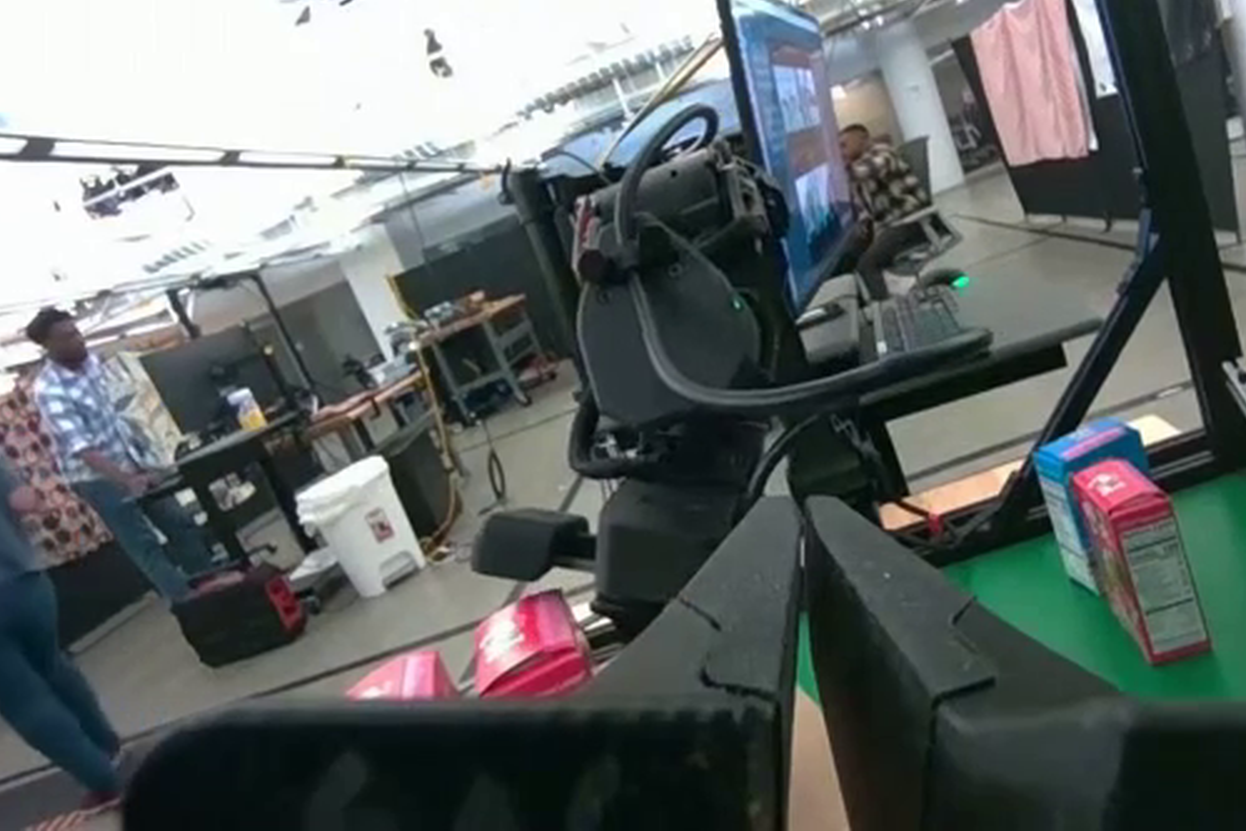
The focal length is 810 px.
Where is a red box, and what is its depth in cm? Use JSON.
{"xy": [1144, 567], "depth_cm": 53.6}
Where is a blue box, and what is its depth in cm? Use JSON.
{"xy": [1104, 440], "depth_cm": 61.6}
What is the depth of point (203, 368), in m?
4.073
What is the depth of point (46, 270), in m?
4.898
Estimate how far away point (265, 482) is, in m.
4.184
